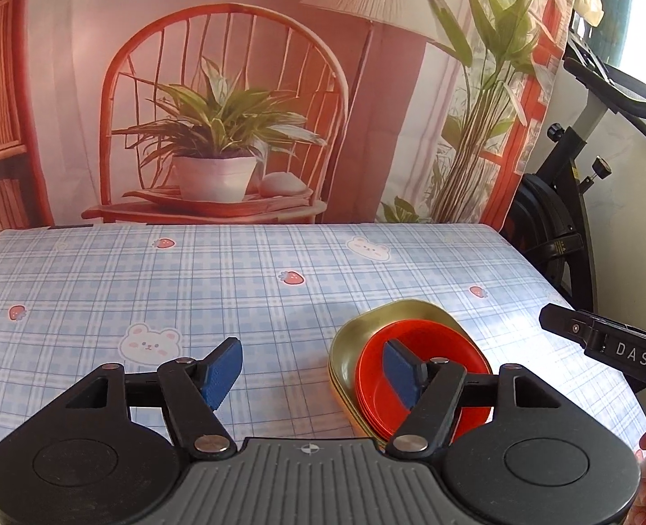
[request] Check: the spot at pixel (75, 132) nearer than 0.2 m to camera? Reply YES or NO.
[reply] NO.
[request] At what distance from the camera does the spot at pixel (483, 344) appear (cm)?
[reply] About 39.2 cm.
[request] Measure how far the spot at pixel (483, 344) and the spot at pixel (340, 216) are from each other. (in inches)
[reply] About 16.3 in.
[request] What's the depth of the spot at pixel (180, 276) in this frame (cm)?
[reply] About 39.4 cm.
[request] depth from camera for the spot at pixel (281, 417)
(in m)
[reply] About 0.282 m.
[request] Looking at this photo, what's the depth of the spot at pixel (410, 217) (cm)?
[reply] About 75.3 cm.
